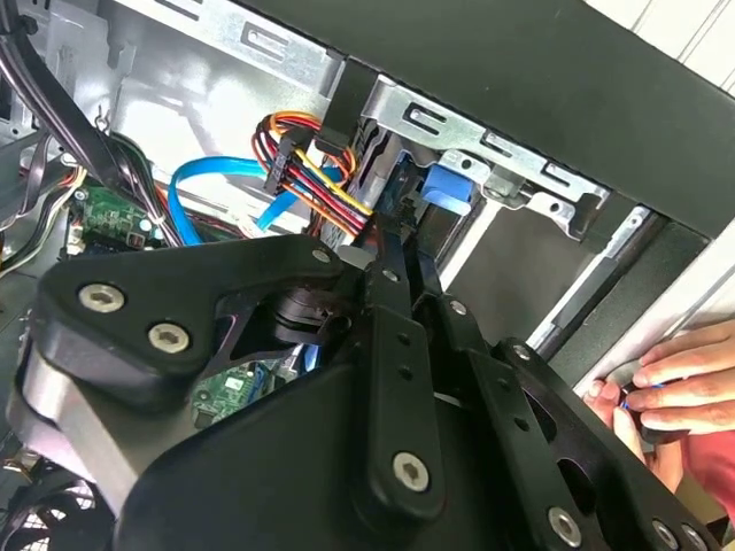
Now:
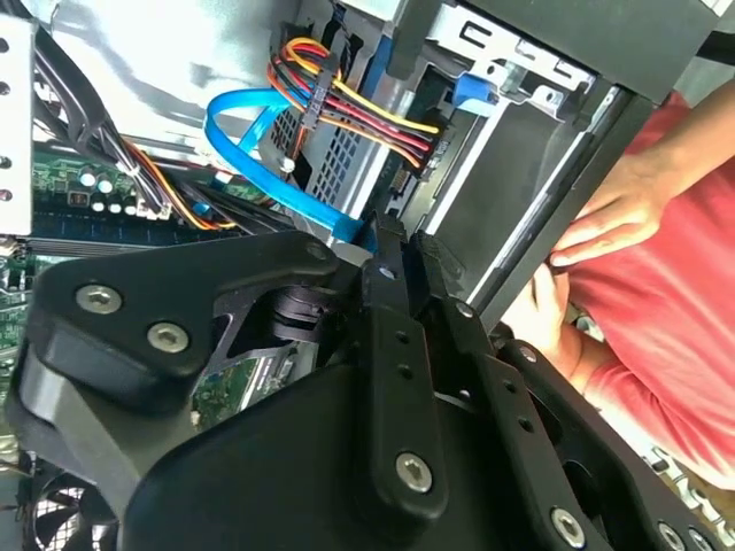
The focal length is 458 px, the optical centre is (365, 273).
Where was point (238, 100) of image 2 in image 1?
[220, 166]
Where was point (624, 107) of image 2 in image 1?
[656, 233]
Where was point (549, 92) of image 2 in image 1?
[554, 202]
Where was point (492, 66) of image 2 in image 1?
[467, 159]
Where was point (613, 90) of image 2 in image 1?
[641, 211]
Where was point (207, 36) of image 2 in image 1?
hidden
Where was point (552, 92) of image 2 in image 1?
[558, 202]
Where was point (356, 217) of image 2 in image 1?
hidden
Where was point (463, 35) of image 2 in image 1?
[408, 117]
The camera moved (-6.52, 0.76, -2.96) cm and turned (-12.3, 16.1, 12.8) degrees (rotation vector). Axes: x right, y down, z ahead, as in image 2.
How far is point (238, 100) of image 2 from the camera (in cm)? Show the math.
Match in image 1: (220, 166)
Lens distortion: small
With the camera's turn undone = (220, 166) rotated by (12.3, -16.1, -12.8) degrees = (2, 89)
Parallax in x = 2 - 238 = -236 px
Pixels from centre = 2 - 365 = -363 px
Depth = (focal length * move right - pixels from centre * move ahead) / parallax = (458 * (-6.52) - (-363) * (-2.96)) / (-236) = (-2986.16 - 1074.48) / (-236) = -4060.64 / (-236) = 17.2 cm
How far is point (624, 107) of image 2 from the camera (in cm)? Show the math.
Match in image 1: (656, 233)
Lens distortion: small
With the camera's turn undone = (656, 233) rotated by (12.3, -16.1, -12.8) degrees = (485, 95)
Parallax in x = 485 - 624 = -139 px
Pixels from centre = 485 - 365 = 120 px
Depth = (focal length * move right - pixels from centre * move ahead) / parallax = (458 * (-6.52) - 120 * (-2.96)) / (-139) = (-2986.16 - (-355.2)) / (-139) = -2630.96 / (-139) = 18.9 cm
